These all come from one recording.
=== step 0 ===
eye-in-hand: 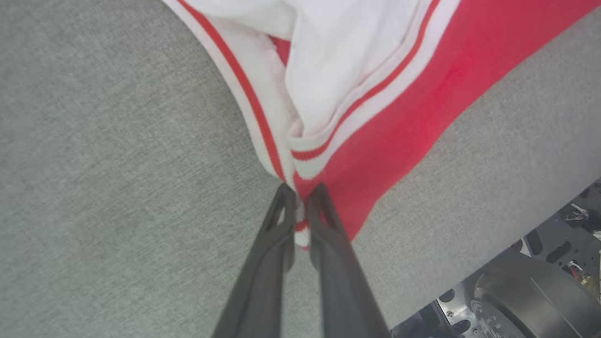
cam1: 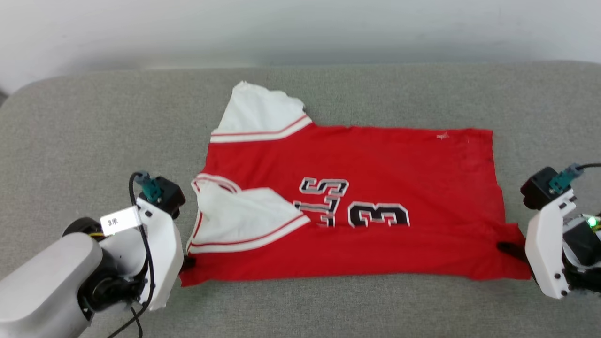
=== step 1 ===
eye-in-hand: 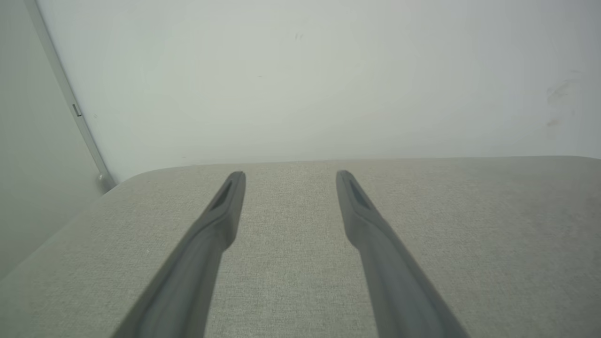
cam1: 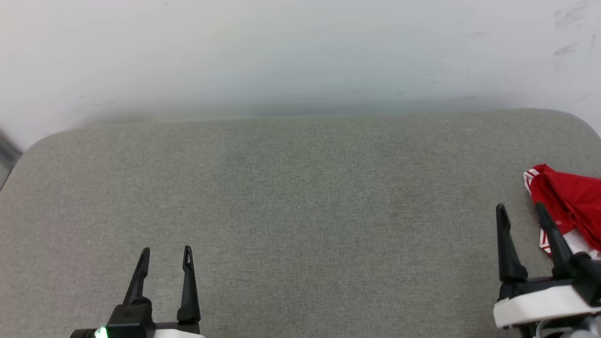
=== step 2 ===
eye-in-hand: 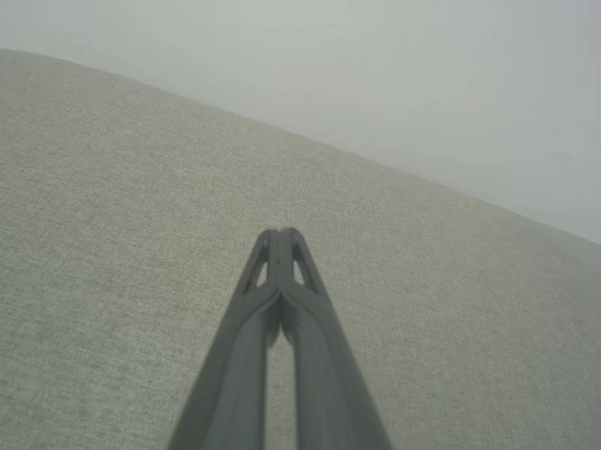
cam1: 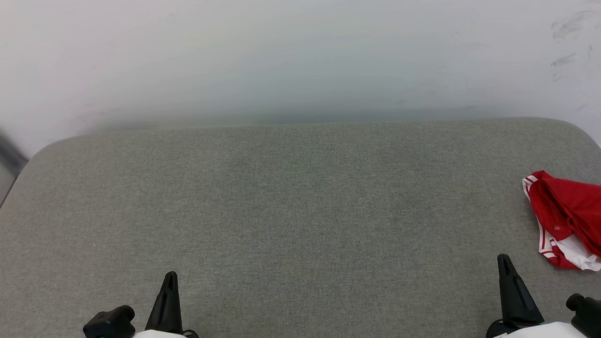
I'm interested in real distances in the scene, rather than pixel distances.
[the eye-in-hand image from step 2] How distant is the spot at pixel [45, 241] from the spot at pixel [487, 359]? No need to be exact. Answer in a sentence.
The distance separating the spot at pixel [487, 359] and the spot at pixel [45, 241] is roughly 308 millimeters.
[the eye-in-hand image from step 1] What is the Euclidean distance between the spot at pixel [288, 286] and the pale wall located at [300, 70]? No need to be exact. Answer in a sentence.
Measured point to point, the spot at pixel [288, 286] and the pale wall located at [300, 70] are 524 millimeters apart.
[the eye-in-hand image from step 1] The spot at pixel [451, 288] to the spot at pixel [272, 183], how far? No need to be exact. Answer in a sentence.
The estimated distance from the spot at pixel [272, 183] to the spot at pixel [451, 288] is 295 millimeters.
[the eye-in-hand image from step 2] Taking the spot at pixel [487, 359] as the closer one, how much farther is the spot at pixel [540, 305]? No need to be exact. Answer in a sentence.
The distance from the camera to the spot at pixel [540, 305] exceeds that to the spot at pixel [487, 359] by 72 millimeters.
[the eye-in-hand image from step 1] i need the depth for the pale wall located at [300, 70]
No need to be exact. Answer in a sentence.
Along the camera's viewing axis, the pale wall located at [300, 70] is 609 millimeters out.
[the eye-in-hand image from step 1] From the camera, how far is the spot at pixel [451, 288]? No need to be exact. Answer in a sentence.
Relative to the camera, the spot at pixel [451, 288] sits at a depth of 221 millimeters.
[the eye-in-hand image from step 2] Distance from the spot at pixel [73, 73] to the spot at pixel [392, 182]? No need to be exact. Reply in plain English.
Straight-line distance, the spot at pixel [392, 182] to the spot at pixel [73, 73]: 406 millimeters.
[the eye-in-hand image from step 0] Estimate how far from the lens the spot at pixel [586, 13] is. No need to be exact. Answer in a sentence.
The depth of the spot at pixel [586, 13] is 151 millimeters.
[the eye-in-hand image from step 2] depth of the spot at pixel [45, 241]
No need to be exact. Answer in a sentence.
The distance from the camera to the spot at pixel [45, 241] is 210 millimeters.
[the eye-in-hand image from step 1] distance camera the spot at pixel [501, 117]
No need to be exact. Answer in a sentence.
Relative to the camera, the spot at pixel [501, 117] sits at a depth of 653 millimeters.
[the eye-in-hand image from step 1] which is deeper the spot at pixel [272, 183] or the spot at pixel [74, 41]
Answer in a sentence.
Of the spot at pixel [272, 183] and the spot at pixel [74, 41], the more remote from the camera is the spot at pixel [74, 41].
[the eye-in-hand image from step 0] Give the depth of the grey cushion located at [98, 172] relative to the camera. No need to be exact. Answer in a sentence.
The distance between the lens and the grey cushion located at [98, 172] is 139 millimeters.
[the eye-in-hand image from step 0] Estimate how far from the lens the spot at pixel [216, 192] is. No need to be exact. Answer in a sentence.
The distance between the camera and the spot at pixel [216, 192] comes out to 146 millimeters.
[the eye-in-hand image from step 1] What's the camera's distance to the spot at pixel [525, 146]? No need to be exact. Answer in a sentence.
In camera coordinates, the spot at pixel [525, 146] has a depth of 691 millimeters.
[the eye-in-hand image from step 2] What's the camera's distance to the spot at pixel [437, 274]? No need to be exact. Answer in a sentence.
The z-distance from the camera to the spot at pixel [437, 274] is 314 millimeters.
